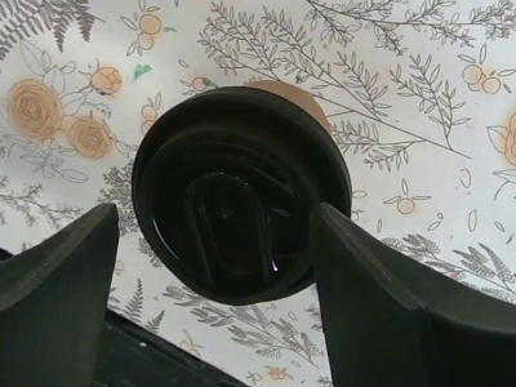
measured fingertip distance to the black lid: 1.2 in
